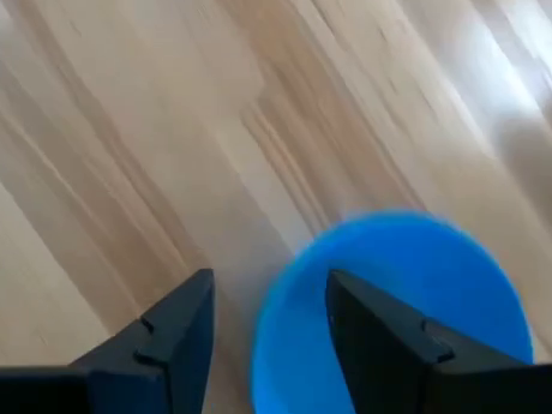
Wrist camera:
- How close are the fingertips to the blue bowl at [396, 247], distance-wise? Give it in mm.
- approximately 75 mm
